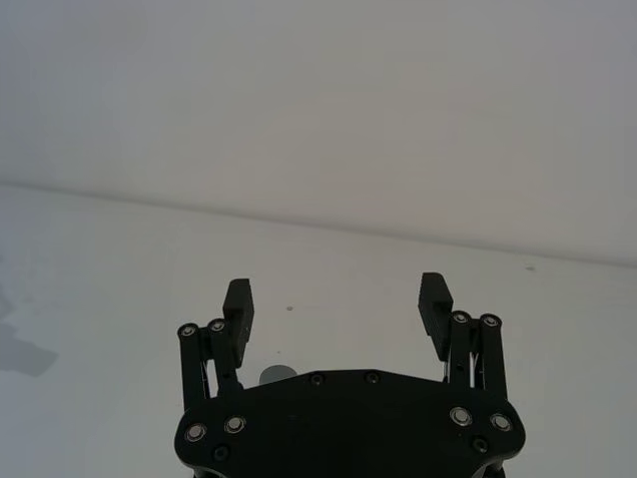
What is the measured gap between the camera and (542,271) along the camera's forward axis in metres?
0.39

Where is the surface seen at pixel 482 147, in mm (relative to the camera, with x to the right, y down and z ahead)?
(155, -87, 370)

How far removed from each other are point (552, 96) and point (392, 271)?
0.21m

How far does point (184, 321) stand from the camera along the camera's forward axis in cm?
32.7

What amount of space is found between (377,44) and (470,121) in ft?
0.36

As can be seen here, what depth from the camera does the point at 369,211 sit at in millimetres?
439

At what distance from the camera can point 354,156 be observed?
40.8 centimetres

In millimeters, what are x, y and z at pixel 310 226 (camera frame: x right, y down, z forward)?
(-9, -14, 456)

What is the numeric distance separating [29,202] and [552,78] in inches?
23.12

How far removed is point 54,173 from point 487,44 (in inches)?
21.05

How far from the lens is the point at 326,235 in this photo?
439 mm

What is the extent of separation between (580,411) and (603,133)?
0.767ft

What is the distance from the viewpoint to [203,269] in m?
0.39

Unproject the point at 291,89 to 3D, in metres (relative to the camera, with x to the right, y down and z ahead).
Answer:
(-0.026, -0.147, 0.387)

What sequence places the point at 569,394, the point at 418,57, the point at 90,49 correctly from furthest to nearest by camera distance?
1. the point at 90,49
2. the point at 418,57
3. the point at 569,394

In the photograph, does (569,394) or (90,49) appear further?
(90,49)

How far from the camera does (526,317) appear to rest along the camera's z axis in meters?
0.34

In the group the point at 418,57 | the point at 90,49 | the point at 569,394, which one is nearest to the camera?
the point at 569,394

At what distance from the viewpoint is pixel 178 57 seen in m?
0.40

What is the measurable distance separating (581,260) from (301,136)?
0.32m

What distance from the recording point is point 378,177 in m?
0.41

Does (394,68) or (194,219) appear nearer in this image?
(394,68)

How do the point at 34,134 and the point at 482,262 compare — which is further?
the point at 34,134
